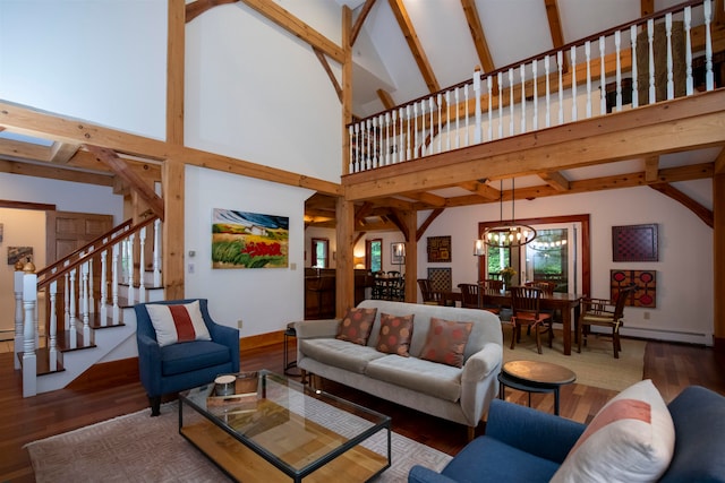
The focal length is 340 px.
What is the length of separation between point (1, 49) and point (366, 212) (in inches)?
215

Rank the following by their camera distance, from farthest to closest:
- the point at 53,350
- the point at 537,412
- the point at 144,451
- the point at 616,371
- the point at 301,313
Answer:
the point at 301,313 → the point at 616,371 → the point at 53,350 → the point at 144,451 → the point at 537,412

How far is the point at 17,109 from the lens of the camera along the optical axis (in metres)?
3.13

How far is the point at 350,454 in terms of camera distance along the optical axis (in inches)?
80.7

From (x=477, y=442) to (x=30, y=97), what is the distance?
466 centimetres

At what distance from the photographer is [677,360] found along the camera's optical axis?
446cm

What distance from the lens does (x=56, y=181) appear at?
5.48 m

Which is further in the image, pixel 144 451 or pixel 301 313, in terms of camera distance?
pixel 301 313

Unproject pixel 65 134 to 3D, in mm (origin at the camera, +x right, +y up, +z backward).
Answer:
(-2977, 1077, -3391)

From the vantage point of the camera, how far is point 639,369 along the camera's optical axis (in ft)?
13.3

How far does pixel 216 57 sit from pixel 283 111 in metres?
1.17

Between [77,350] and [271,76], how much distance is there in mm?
4350

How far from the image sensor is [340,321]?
371 cm

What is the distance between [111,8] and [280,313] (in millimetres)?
4293

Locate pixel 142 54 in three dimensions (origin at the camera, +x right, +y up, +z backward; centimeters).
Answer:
(-254, 216, -391)

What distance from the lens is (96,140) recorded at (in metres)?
3.59

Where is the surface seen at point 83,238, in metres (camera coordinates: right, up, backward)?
(-4.66, 0.06, -5.66)

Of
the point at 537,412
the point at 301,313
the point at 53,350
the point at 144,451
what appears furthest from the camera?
the point at 301,313

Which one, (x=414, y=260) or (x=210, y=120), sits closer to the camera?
(x=210, y=120)

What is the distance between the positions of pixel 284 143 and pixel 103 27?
8.08 ft

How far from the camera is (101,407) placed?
2926mm

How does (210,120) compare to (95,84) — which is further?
(210,120)

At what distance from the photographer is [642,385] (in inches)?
51.8
